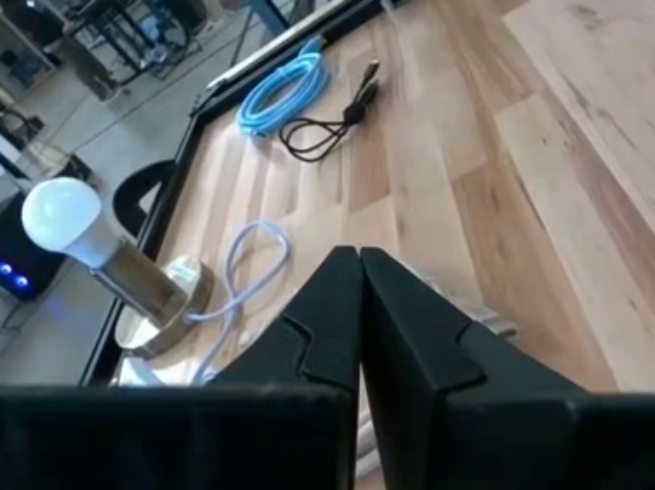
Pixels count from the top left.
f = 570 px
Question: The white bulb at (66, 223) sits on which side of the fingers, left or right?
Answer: left

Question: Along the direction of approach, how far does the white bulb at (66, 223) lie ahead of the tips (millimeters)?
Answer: 295

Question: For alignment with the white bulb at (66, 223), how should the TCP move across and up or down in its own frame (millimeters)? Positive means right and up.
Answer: [-197, -117]

